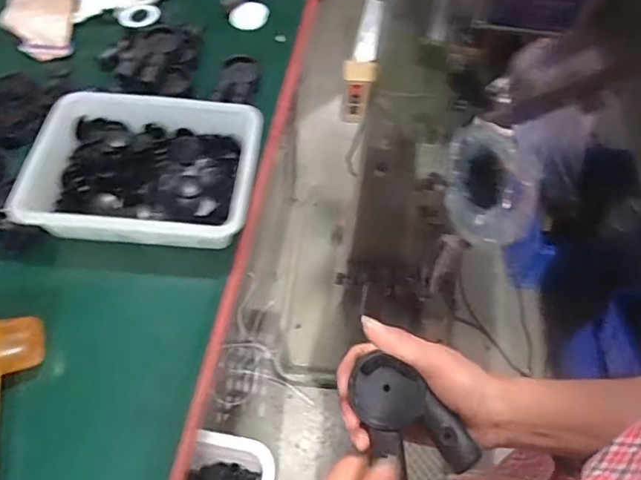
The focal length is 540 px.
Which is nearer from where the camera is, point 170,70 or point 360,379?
point 360,379

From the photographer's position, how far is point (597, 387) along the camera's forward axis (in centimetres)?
41.4

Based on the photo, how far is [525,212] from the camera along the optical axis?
0.750m

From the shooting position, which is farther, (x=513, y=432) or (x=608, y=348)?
(x=608, y=348)

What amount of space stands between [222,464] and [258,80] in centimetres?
85.1

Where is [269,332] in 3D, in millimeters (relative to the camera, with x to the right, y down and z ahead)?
(-130, 236, 1436)

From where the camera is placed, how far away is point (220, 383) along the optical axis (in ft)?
4.509

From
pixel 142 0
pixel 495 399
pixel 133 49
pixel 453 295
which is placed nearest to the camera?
pixel 495 399

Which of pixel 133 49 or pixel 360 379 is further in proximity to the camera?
pixel 133 49

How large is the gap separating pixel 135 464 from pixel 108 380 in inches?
3.21

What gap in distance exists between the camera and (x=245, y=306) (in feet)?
4.816

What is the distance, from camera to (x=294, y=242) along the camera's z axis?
150.0 centimetres

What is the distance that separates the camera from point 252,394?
1.370 m

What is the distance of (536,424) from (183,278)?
14.31 inches

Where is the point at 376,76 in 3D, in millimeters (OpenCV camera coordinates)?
(89, -260, 823)

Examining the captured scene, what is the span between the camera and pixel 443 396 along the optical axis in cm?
39.6

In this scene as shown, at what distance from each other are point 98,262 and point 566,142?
4.105ft

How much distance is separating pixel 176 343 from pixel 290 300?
85.5 centimetres

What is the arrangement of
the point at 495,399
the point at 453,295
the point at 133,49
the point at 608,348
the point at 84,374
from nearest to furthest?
the point at 495,399
the point at 84,374
the point at 133,49
the point at 608,348
the point at 453,295

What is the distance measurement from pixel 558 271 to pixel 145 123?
49.58 inches

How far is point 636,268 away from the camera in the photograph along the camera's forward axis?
4.820 ft

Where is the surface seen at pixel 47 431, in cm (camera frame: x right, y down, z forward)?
(-24.1, 16.7, 50.6)

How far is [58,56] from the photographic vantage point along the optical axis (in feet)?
2.322
